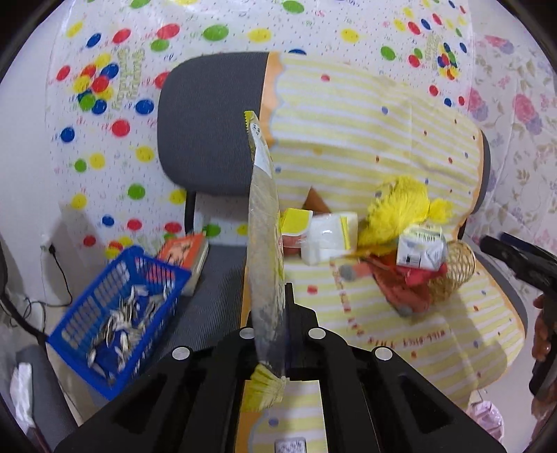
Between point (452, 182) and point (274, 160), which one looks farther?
point (452, 182)

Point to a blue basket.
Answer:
[80, 335]

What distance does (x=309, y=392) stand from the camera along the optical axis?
6.96 inches

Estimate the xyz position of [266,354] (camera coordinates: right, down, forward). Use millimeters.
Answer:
(-5, 44, 71)

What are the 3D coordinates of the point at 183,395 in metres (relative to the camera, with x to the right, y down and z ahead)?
(-0.031, 0.050, 0.049)

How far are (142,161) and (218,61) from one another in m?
0.282

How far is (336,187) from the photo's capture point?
1.182 feet

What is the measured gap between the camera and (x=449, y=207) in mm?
280

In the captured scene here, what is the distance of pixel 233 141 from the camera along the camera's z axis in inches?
12.64

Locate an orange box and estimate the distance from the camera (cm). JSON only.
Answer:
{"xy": [185, 254], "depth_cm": 29.6}

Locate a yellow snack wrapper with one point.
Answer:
(265, 244)

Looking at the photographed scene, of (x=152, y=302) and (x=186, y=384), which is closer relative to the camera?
(x=186, y=384)

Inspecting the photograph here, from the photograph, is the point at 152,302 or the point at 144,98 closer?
the point at 152,302

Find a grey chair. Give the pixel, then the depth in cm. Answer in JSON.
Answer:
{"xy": [209, 132], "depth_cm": 31.3}

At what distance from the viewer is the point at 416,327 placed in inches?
9.22

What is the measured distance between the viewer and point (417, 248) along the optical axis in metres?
0.242

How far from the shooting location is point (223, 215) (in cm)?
54.9

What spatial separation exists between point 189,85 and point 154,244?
43.7 centimetres

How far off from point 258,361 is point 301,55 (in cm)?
43.8

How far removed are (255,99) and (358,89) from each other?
18.2 centimetres

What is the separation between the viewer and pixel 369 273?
0.320 m

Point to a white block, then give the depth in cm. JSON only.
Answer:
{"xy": [331, 240], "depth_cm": 33.3}
